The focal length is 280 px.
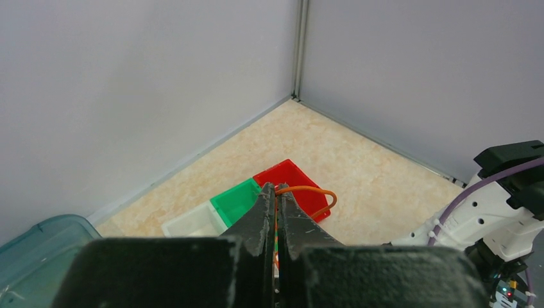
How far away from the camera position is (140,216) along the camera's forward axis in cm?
71.3

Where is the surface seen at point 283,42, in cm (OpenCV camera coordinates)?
(2.3, -38.0, 94.4)

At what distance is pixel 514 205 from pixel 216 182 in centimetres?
65.8

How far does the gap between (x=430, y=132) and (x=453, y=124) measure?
72mm

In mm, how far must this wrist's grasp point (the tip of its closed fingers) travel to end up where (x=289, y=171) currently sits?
609

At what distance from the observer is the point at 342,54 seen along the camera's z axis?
3.023 feet

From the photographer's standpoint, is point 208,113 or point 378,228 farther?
point 208,113

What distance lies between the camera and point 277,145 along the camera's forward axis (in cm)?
91.4

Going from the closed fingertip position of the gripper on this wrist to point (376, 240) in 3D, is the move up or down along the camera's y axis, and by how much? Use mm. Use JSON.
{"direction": "down", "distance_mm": 195}

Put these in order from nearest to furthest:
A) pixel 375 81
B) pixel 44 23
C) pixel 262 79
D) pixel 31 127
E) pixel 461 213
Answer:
pixel 461 213, pixel 44 23, pixel 31 127, pixel 375 81, pixel 262 79

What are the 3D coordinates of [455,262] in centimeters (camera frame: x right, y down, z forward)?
(2.1, 1.2, 3.2)

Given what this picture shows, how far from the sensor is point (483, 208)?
1.151ft

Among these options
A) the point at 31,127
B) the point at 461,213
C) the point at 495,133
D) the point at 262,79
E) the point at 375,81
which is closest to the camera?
the point at 461,213

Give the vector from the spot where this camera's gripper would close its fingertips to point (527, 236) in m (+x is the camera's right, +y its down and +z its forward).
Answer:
(0.369, 0.102, 0.255)

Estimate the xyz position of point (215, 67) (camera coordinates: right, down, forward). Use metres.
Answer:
(-0.171, -0.242, 0.771)

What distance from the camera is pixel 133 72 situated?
604 millimetres

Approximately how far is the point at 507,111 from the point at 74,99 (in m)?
0.998

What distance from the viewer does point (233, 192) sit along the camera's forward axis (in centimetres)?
68.6

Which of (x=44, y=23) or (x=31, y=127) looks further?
(x=31, y=127)

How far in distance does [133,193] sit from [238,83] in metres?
0.448

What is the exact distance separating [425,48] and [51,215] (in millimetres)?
1018

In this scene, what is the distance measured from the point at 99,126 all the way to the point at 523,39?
3.128ft

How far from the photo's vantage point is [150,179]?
0.791 metres

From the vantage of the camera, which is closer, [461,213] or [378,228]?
[461,213]

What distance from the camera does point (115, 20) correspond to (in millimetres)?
525

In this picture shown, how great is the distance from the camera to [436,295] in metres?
0.029

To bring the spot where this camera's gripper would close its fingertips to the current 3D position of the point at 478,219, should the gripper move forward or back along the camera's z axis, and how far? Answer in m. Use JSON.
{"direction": "forward", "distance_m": 0.210}
